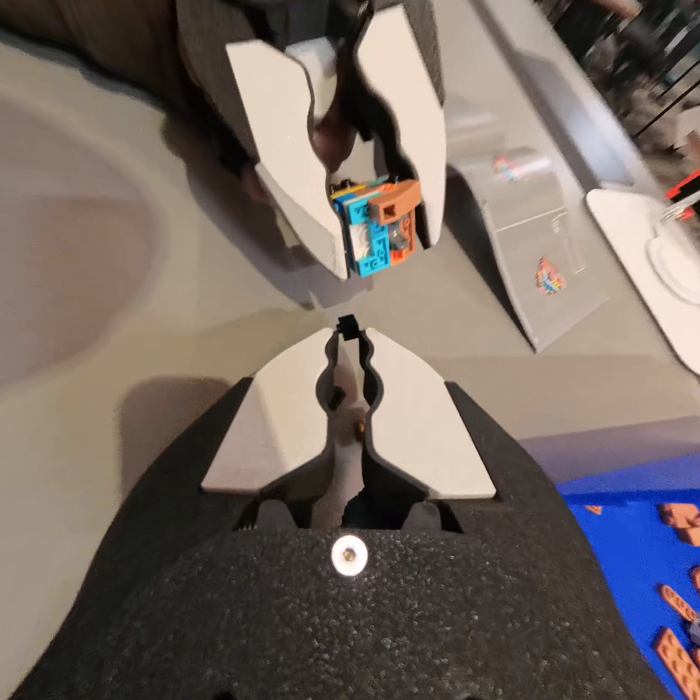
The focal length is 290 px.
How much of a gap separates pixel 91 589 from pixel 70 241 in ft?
0.557

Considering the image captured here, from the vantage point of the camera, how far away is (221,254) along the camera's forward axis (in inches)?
6.80

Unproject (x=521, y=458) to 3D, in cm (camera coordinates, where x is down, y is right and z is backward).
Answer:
(2.7, 4.2, -7.2)

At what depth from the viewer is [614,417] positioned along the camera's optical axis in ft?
0.740

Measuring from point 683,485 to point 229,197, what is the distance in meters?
0.274

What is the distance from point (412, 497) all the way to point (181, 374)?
125 millimetres

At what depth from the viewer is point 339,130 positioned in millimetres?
162

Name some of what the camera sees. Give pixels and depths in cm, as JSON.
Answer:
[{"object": "small black brick", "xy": [347, 326], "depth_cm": 14.3}, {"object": "model", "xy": [375, 231], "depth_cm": 12.6}]

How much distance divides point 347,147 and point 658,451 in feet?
1.034

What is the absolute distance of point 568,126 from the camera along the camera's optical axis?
1.295 ft

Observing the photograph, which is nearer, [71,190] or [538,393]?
[71,190]

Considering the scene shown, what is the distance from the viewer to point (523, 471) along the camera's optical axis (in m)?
0.069

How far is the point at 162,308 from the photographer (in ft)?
0.497

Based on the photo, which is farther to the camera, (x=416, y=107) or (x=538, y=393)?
(x=538, y=393)

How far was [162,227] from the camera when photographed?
0.548 ft

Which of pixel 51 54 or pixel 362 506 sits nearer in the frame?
pixel 362 506

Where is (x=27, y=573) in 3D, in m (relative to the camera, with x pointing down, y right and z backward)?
(0.080, -0.115, -0.105)

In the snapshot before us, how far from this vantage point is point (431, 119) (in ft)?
0.410
